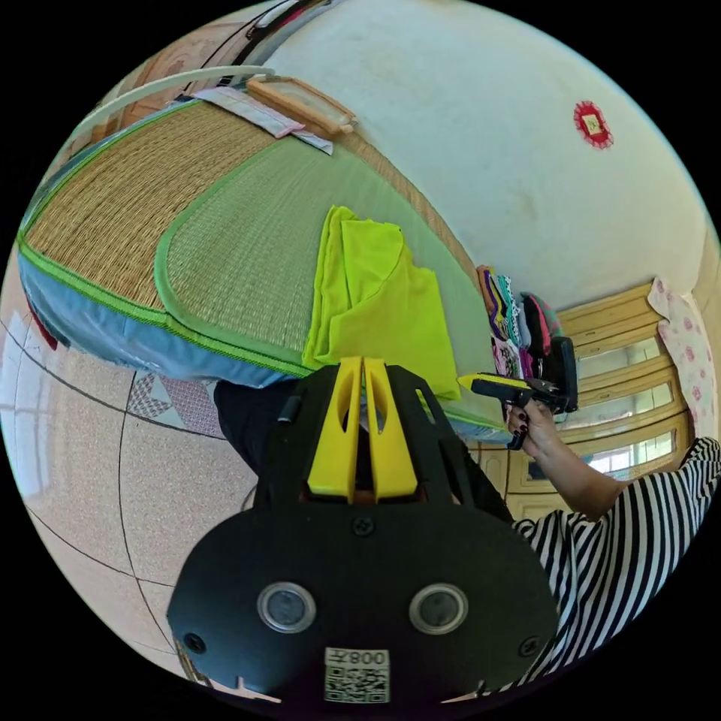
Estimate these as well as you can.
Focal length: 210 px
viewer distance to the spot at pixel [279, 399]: 31 centimetres
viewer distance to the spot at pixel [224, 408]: 41 centimetres
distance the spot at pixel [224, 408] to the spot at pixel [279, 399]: 21 centimetres
